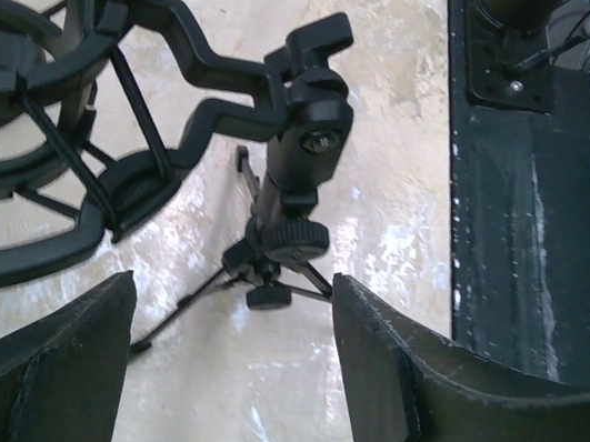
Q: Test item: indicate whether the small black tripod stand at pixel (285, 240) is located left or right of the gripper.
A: right
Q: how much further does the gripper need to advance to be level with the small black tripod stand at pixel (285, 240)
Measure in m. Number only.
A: 0.012
